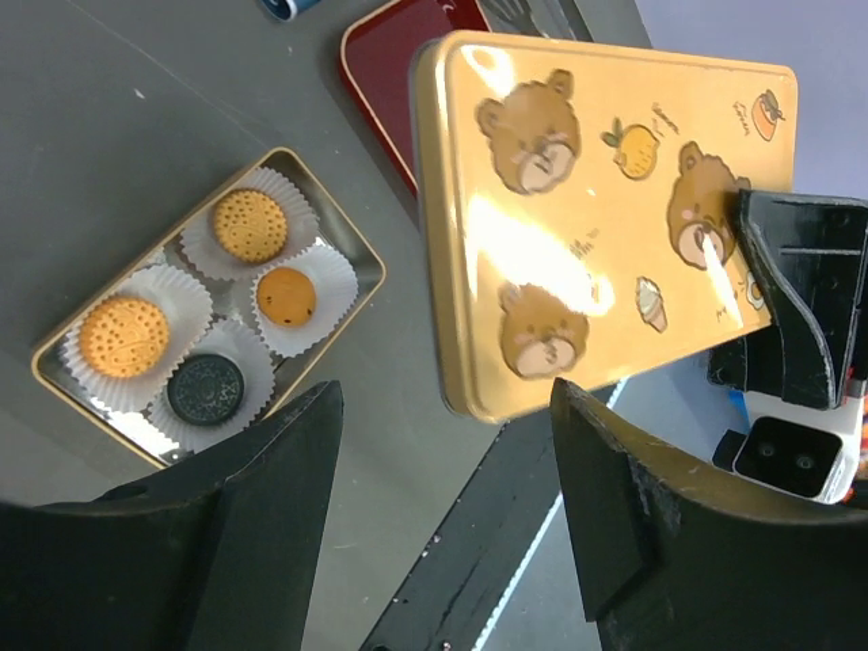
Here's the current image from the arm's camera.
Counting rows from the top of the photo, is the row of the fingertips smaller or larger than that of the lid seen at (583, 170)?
Larger.

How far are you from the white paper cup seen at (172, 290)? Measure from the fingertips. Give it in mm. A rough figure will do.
241 millimetres.

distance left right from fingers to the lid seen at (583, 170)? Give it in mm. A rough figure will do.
Right 44 millimetres.

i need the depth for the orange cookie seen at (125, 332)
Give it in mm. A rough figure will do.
302 millimetres.

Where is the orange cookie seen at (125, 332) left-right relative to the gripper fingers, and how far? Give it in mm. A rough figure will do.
Left 183 millimetres.

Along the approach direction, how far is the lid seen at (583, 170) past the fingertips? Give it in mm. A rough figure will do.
65 millimetres.

